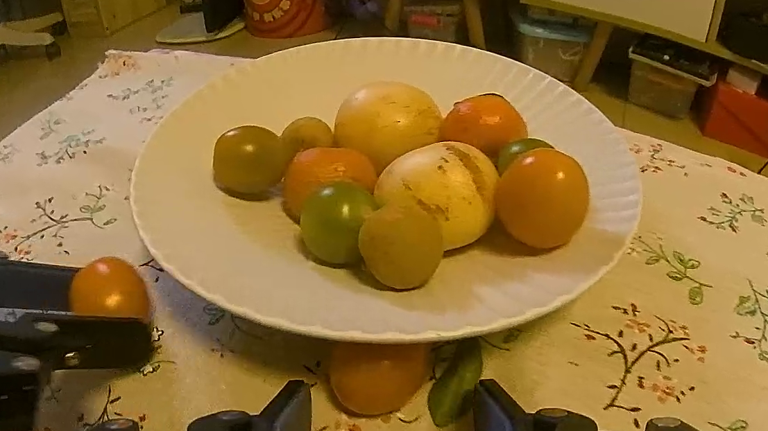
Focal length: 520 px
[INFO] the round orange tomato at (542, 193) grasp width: 3 cm
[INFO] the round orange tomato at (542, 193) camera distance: 16 cm
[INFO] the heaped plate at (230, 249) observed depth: 17 cm
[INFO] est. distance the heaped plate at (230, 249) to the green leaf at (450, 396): 9 cm
